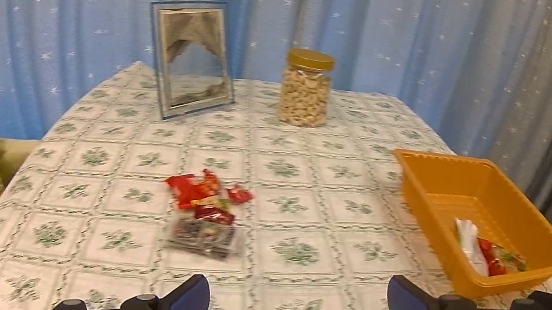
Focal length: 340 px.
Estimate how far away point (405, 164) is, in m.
0.47
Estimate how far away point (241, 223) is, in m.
0.41
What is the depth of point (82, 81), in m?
0.83
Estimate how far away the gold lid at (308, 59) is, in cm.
63.8
